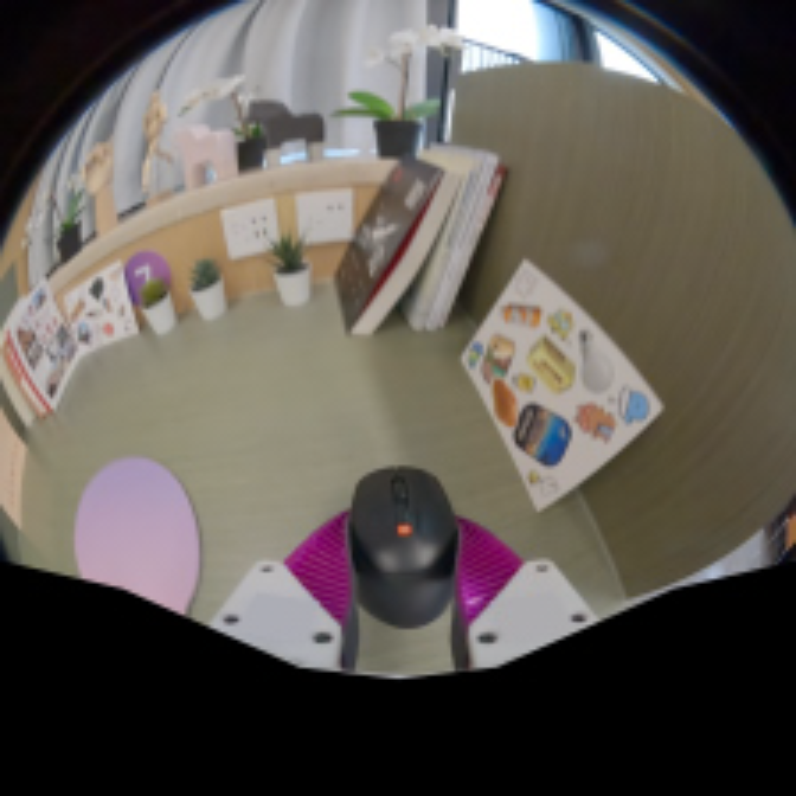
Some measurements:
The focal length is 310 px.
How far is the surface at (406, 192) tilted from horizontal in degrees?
about 64°
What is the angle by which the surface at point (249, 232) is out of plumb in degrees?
about 3°
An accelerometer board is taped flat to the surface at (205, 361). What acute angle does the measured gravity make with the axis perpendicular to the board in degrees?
about 0°
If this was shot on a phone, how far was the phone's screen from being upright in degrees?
about 49°
